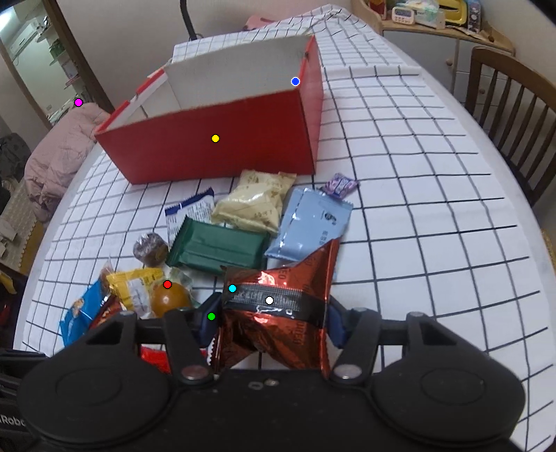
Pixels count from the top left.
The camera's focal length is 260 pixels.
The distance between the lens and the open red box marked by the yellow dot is 0.259 meters.
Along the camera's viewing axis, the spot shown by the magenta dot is 2.446 meters out.
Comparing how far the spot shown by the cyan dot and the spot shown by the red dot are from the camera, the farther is the spot shown by the red dot.
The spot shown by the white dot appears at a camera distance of 0.124 meters.
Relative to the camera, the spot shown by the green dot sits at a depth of 0.106 meters.
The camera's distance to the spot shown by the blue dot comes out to 0.387 meters.
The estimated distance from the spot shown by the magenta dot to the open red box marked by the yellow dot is 3.783 meters.
